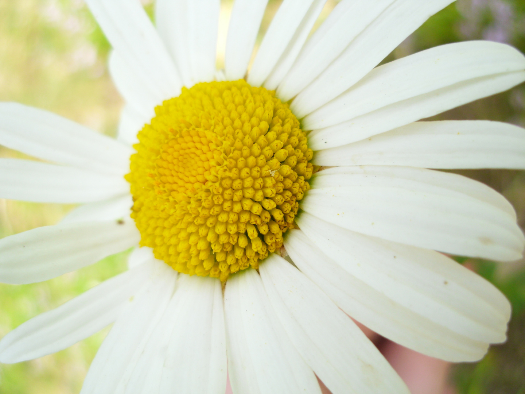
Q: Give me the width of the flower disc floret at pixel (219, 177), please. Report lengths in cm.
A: From the image, the width of the flower disc floret at pixel (219, 177) is estimated at 1.5 centimetres.
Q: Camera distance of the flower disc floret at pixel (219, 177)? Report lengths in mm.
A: The flower disc floret at pixel (219, 177) lies at roughly 31 millimetres from the camera.
